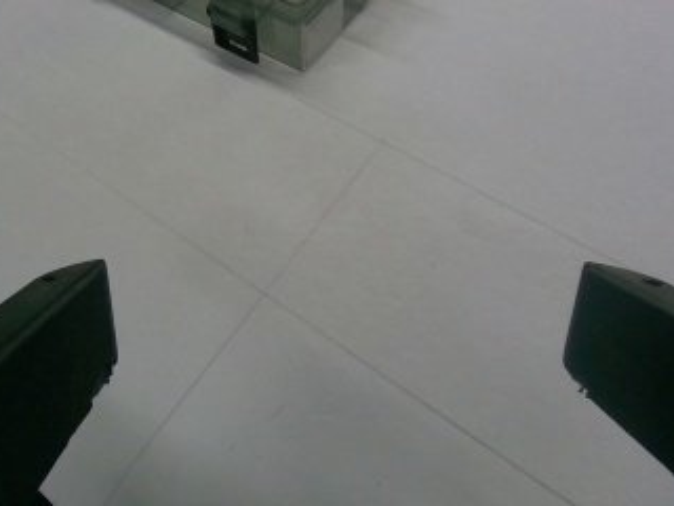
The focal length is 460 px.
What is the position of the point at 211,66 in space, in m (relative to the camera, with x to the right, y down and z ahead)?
(-0.068, -0.101, 0.242)

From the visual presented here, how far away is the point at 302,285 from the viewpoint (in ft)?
0.635

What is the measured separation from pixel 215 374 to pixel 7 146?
0.545ft

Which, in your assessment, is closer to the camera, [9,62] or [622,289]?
[622,289]

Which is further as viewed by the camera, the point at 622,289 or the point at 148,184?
the point at 148,184

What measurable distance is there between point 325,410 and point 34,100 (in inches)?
8.74

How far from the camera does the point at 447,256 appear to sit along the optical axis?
0.200 meters

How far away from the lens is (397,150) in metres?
0.221

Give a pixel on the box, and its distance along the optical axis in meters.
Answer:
[293, 26], 0.207 meters

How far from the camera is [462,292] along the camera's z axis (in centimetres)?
19.4

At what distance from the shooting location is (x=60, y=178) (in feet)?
0.701

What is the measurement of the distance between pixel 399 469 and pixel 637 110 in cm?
20.0

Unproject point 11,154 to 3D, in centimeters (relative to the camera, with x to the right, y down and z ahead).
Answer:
(-16.7, -5.0, 21.9)

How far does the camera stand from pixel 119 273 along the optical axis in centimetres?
19.5

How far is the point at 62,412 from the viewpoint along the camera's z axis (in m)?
0.068

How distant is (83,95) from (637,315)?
26.0cm

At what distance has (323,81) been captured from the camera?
237mm

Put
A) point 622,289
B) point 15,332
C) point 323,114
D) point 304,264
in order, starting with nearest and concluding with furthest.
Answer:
point 15,332 → point 622,289 → point 304,264 → point 323,114
